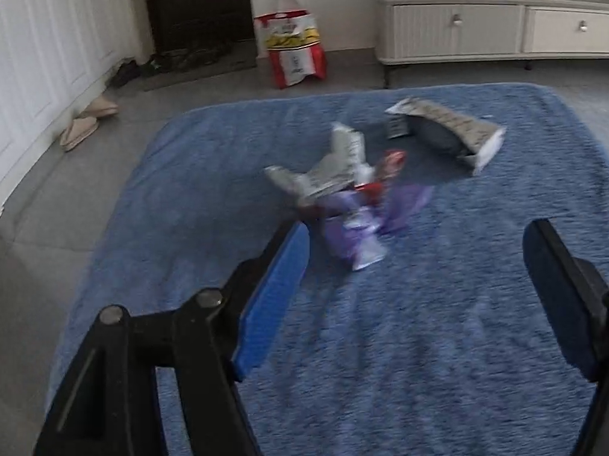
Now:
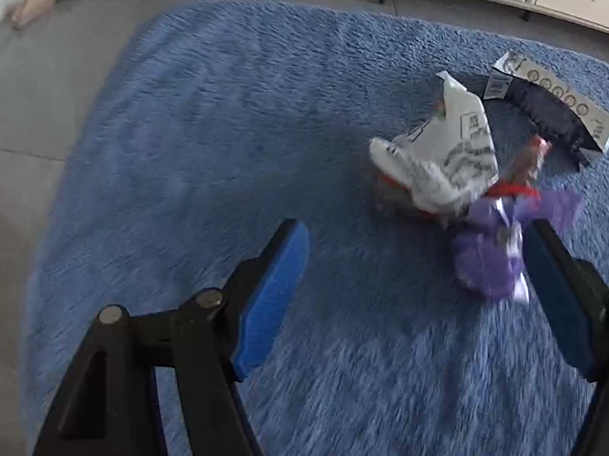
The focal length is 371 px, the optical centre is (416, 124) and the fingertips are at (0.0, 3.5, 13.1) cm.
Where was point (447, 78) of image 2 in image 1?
[336, 125]
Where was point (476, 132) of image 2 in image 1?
[349, 156]
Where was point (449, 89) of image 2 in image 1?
[336, 132]
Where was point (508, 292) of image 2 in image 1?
[354, 255]
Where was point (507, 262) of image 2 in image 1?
[348, 232]
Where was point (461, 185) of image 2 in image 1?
[320, 186]
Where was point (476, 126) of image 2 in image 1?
[349, 152]
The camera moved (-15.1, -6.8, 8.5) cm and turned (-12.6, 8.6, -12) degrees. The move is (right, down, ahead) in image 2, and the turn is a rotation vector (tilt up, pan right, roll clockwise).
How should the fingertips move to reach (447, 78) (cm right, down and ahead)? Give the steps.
Match in image 1: (336, 125)
Lens distortion: small
With the camera's turn undone = (336, 125) rotated by (12.6, -8.6, 12) degrees = (283, 16)
Disparity in x = 283 − 447 = -164 px
Pixels from centre = 283 − 416 = -133 px
Depth = (focal length × move right − pixels from centre × move ahead) ÷ disparity = (371 × (-15.1) − (-133) × 8.5) ÷ (-164) = (-5602.1 − (-1130.5)) ÷ (-164) = -4471.6 ÷ (-164) = 27.3 cm
Right of the camera = (x − centre x) × depth ÷ focal length = (447 − 416) × 27.3 ÷ 371 = 2.3 cm
Down from the camera = (y − centre y) × depth ÷ focal length = (78 − 124) × 27.3 ÷ 371 = -3.4 cm
Offset = (right, down, depth) − fingertips = (2.3, -3.4, 27.3) − (0.0, 3.5, 13.1) = (2.3, -6.9, 14.2) cm
Is that point where the fingertips would close? no
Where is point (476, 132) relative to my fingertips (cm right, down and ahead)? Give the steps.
Match in image 1: (349, 156)
Lens distortion: small
With the camera's turn undone = (349, 156) rotated by (12.6, -8.6, 12) degrees = (292, 53)
Disparity in x = 292 − 476 = -184 px
Pixels from centre = 292 − 416 = -124 px
Depth = (focal length × move right − pixels from centre × move ahead) ÷ disparity = (371 × (-15.1) − (-124) × 8.5) ÷ (-184) = (-5602.1 − (-1054)) ÷ (-184) = -4548.1 ÷ (-184) = 24.7 cm
Right of the camera = (x − centre x) × depth ÷ focal length = (476 − 416) × 24.7 ÷ 371 = 4.0 cm
Down from the camera = (y − centre y) × depth ÷ focal length = (132 − 124) × 24.7 ÷ 371 = 0.5 cm
Offset = (right, down, depth) − fingertips = (4.0, 0.5, 24.7) − (0.0, 3.5, 13.1) = (4.0, -3.0, 11.6) cm
Is that point where the fingertips would close? no
